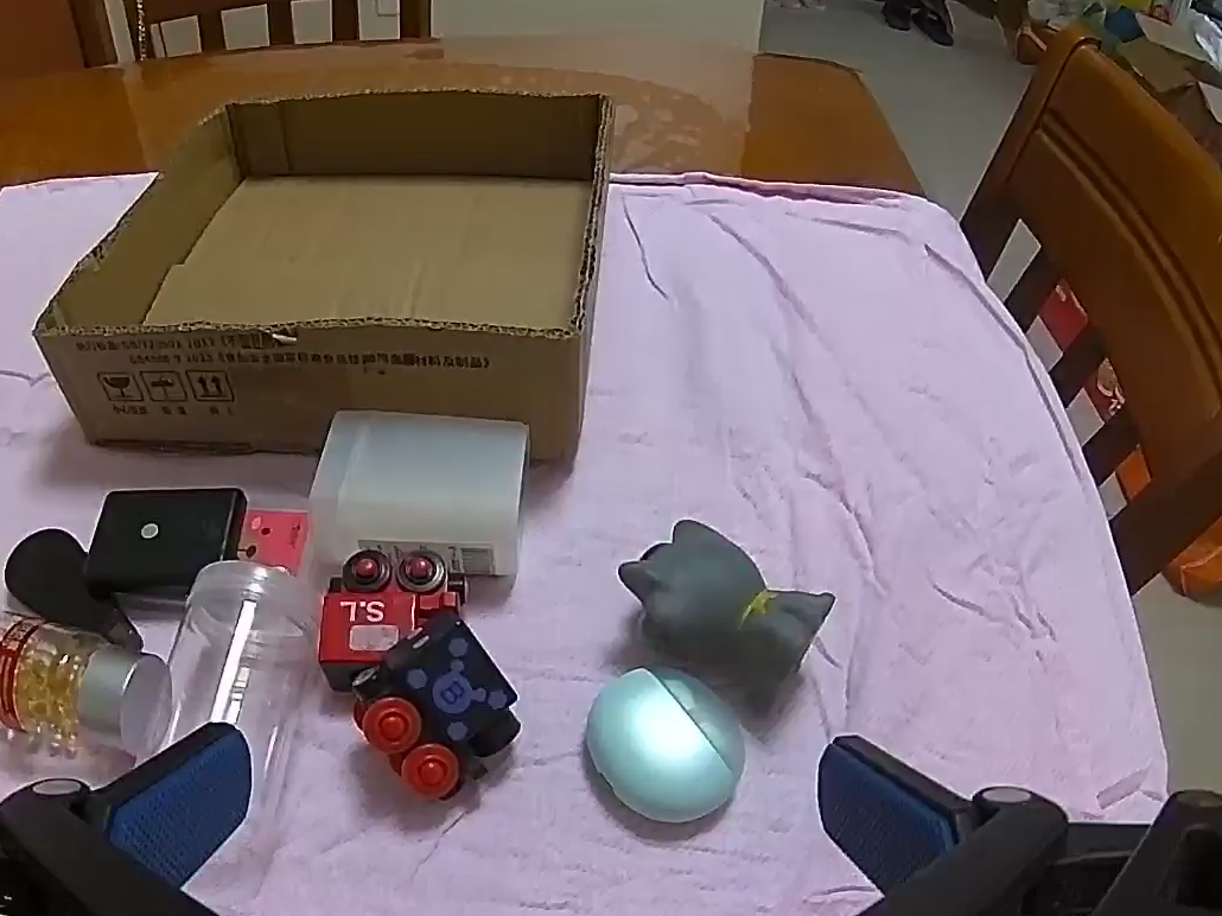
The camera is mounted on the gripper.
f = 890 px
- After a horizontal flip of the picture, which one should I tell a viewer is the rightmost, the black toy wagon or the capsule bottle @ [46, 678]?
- the capsule bottle
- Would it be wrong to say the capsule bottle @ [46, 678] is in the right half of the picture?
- yes
